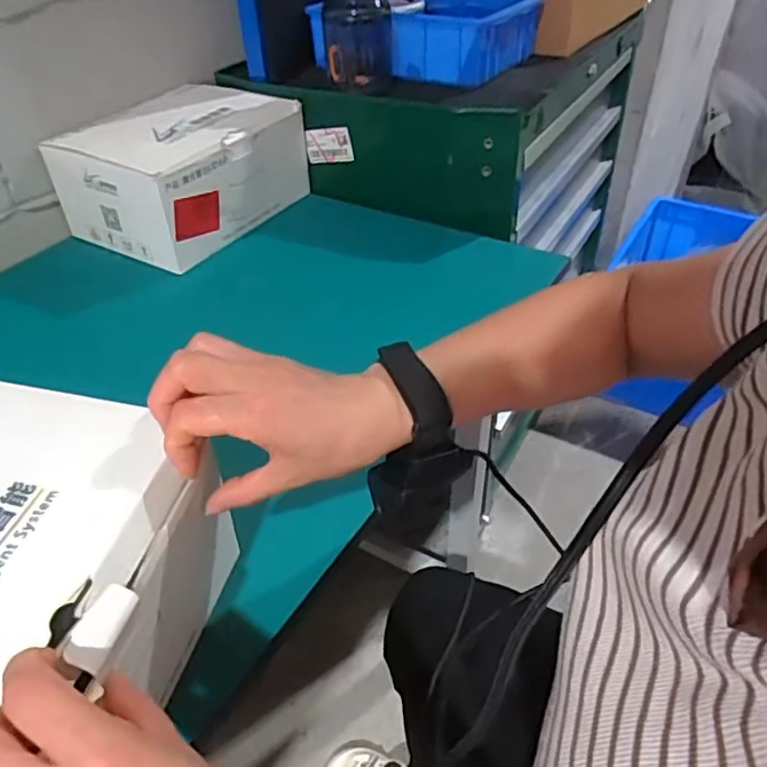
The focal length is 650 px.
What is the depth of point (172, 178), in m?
0.82
